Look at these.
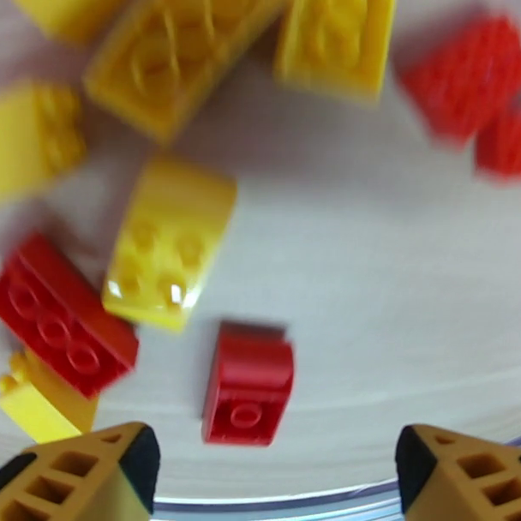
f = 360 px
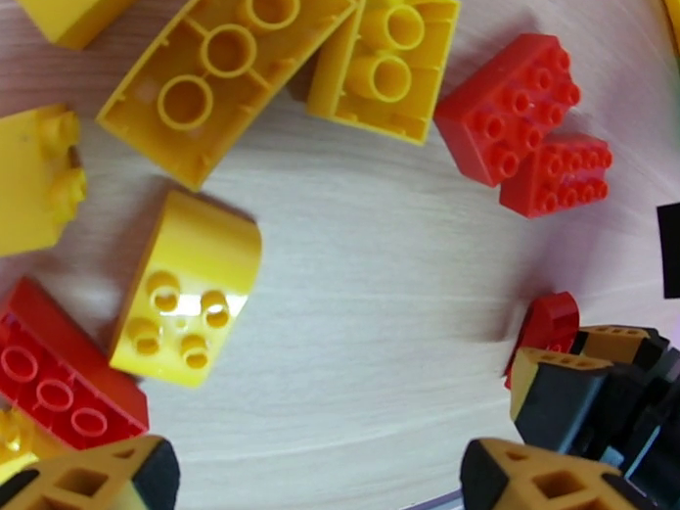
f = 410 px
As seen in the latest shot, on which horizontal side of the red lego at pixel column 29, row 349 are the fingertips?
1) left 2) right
2) right
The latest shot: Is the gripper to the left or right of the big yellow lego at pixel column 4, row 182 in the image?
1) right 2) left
1) right
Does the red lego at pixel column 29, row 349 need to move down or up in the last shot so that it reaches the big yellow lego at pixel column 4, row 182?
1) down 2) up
2) up
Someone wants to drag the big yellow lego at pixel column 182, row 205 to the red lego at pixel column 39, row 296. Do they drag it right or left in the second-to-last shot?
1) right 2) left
2) left
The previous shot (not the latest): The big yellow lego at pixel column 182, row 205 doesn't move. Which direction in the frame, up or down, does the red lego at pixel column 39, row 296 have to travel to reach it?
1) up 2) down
1) up
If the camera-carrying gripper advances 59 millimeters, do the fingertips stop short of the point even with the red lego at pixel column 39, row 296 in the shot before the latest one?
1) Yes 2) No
2) No
